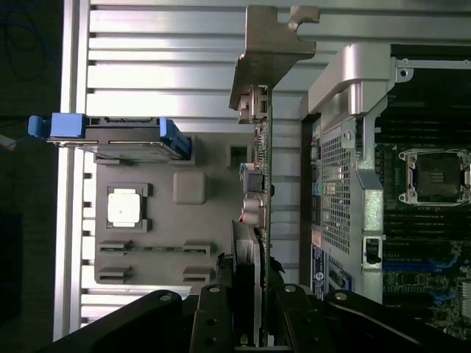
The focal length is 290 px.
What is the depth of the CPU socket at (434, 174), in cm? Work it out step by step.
True span ≈ 7.4 cm
Edges: (434, 149), (434, 205)
Span in pixels = 205 - 149 = 56 px
Depth = focal length · true span / span in pixels = 290 · 7.4 / 56 = 38.3 cm
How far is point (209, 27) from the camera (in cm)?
40.6
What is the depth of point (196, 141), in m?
0.363
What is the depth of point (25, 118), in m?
1.264
